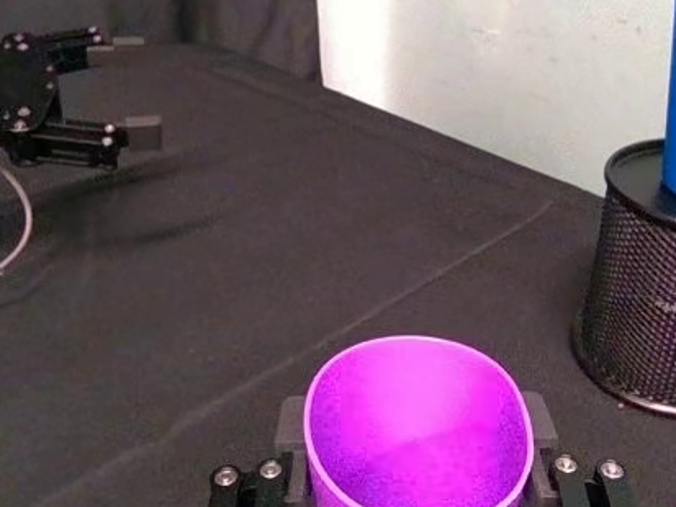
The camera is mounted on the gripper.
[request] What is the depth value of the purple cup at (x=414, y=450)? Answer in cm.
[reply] 17.5 cm
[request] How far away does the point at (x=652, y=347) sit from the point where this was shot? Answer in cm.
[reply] 27.3 cm
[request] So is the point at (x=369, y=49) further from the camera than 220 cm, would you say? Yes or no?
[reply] no
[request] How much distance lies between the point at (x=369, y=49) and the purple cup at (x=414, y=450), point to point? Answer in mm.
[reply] 966 mm
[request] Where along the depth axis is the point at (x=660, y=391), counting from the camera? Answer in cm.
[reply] 28.2 cm
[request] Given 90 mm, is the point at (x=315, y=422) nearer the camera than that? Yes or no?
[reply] no
